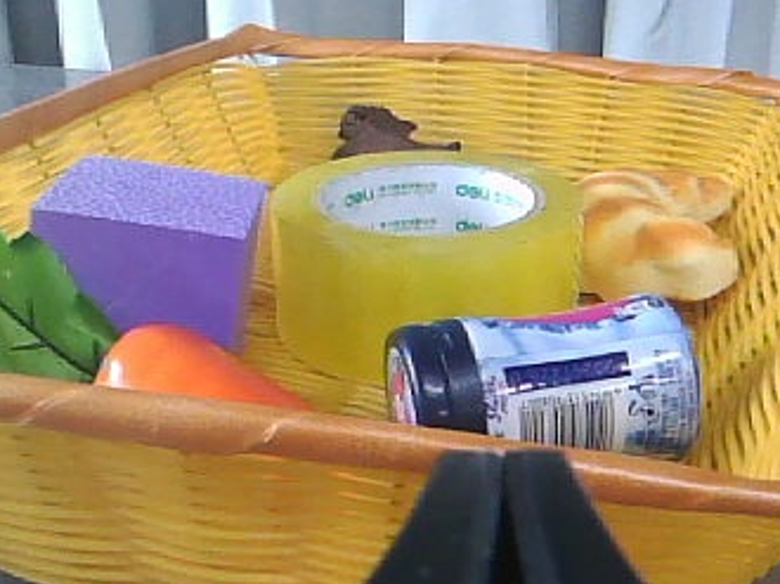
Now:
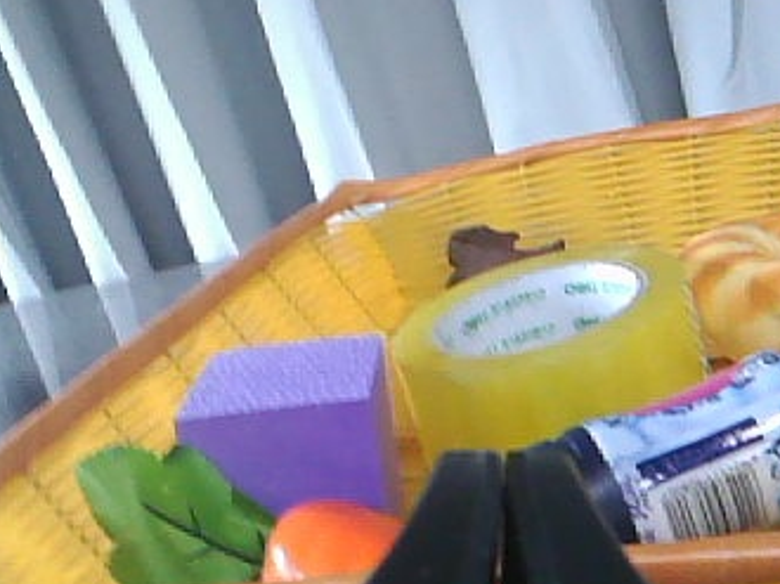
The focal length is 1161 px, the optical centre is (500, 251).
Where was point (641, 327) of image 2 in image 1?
[528, 243]
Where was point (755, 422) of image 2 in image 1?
[627, 357]
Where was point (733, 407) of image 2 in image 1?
[610, 339]
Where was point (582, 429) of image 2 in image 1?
[458, 323]
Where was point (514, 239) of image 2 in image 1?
[410, 129]
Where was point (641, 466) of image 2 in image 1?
[508, 371]
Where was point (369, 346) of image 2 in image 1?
[252, 190]
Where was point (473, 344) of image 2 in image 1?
[353, 217]
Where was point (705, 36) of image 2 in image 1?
out of view
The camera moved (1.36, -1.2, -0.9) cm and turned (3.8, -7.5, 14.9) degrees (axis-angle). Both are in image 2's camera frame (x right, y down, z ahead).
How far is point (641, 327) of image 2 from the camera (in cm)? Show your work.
In image 1: (528, 243)
Lens distortion: small
With the camera's turn undone = (528, 243) rotated by (-3.8, 7.5, -14.9) degrees = (687, 293)
Parallax in x = 687 - 641 = 46 px
Pixels from centre = 687 - 500 = 187 px
Depth = (focal length · move right - pixels from centre · move ahead) / parallax = (1161 · 1.36 - 187 · (-0.9)) / 46 = (1578.96 - (-168.3)) / 46 = 1747.26 / 46 = 38.0 cm
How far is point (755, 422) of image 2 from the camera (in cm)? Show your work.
In image 1: (627, 357)
Lens distortion: small
With the camera's turn undone = (627, 357) rotated by (-3.8, 7.5, -14.9) degrees = (818, 380)
Parallax in x = 818 - 755 = 63 px
Pixels from centre = 818 - 500 = 318 px
Depth = (focal length · move right - pixels from centre · move ahead) / parallax = (1161 · 1.36 - 318 · (-0.9)) / 63 = (1578.96 - (-286.2)) / 63 = 1865.16 / 63 = 29.6 cm
